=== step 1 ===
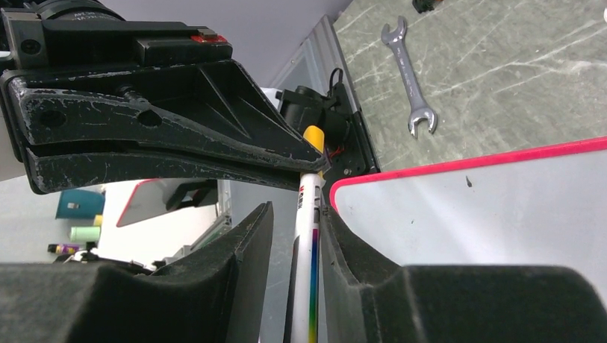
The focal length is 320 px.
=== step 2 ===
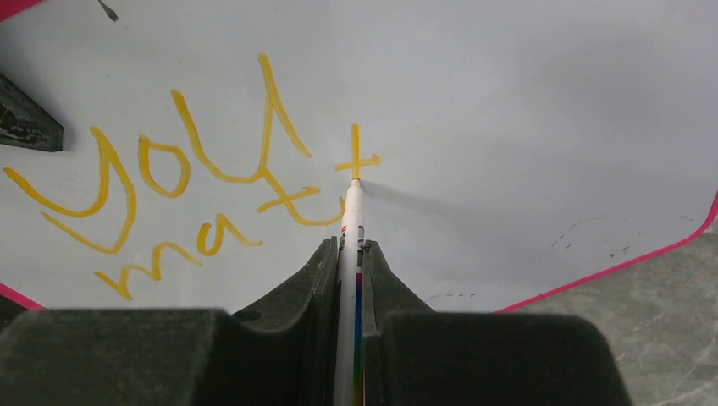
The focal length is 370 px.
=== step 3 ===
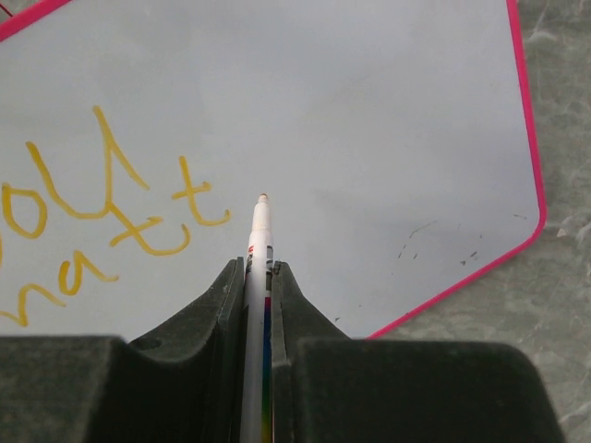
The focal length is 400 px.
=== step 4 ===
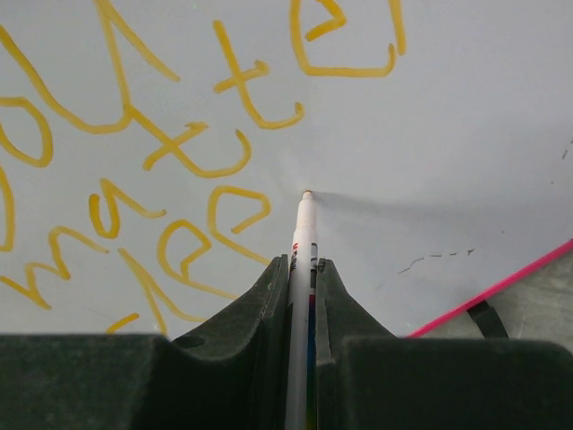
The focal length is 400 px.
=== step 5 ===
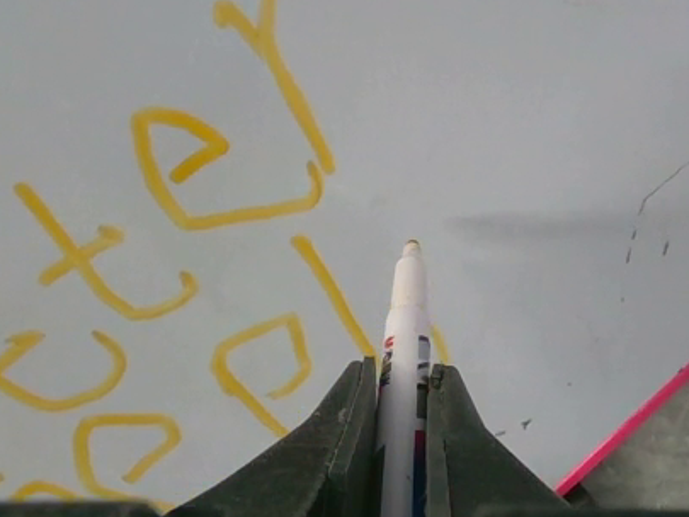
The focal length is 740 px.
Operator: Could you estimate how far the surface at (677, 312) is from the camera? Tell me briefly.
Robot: 23 cm, roughly.
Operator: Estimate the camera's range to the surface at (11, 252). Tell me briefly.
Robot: 19 cm or so.
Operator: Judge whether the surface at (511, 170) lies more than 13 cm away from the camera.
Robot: yep
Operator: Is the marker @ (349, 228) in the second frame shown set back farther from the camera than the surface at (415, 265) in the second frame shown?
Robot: nope
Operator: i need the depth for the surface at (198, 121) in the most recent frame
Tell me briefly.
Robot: 18 cm.
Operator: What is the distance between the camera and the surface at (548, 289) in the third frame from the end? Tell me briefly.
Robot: Roughly 35 cm.
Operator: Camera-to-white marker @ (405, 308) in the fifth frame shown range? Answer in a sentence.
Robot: I'd estimate 16 cm.
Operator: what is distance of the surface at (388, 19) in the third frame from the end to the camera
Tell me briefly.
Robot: 22 cm, roughly.
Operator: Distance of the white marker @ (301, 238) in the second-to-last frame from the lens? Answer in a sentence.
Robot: The camera is 15 cm from the white marker @ (301, 238) in the second-to-last frame.
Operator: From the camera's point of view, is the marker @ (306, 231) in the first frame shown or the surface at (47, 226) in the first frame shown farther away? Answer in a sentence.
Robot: The farther one is the surface at (47, 226) in the first frame shown.
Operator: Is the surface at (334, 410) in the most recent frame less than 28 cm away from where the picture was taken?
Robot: yep
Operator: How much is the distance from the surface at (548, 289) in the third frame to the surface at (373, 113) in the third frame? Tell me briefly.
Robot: Approximately 23 cm.
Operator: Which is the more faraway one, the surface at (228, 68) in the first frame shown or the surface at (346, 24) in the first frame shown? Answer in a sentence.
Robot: My answer is the surface at (346, 24) in the first frame shown.
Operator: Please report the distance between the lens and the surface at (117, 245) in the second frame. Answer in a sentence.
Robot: The camera is 18 cm from the surface at (117, 245) in the second frame.
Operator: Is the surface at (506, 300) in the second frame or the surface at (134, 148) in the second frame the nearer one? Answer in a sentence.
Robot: Pretty sure it's the surface at (134, 148) in the second frame.
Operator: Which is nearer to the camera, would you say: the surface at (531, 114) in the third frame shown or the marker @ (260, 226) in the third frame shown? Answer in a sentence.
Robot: It looks like the marker @ (260, 226) in the third frame shown is nearer.
